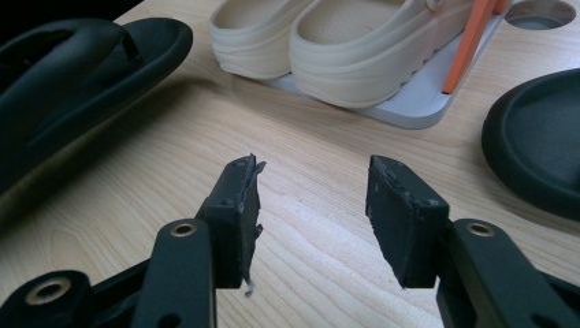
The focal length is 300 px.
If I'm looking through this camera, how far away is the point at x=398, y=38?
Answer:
0.195 m
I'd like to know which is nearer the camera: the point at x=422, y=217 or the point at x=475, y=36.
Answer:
The point at x=422, y=217
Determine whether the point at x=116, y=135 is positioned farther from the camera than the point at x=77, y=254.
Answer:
Yes
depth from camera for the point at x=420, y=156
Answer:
0.201 m
